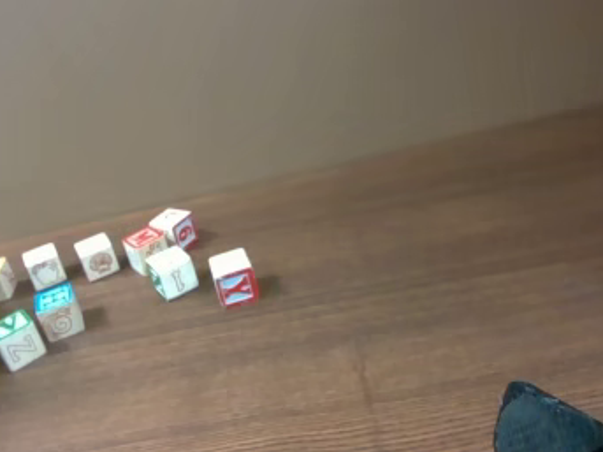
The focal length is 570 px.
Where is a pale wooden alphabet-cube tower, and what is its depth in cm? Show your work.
Position in the image: (169, 264)
Endpoints: (163, 252), (182, 294)
Span in the image = √((182 - 163)² + (294 - 252)²) = 46 px
True span ≈ 3.7 cm
Depth = focal length × true span / span in the image = 570 × 3.7 / 46 = 45.8 cm
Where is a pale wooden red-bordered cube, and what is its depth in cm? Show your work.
Position in the image: (232, 271)
Endpoints: (227, 254), (242, 304)
Span in the image = √((242 - 227)² + (304 - 254)²) = 52 px
True span ≈ 4.1 cm
Depth = focal length × true span / span in the image = 570 × 4.1 / 52 = 44.9 cm
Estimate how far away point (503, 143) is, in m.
0.58
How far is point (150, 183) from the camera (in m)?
0.64
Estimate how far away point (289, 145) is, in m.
0.63
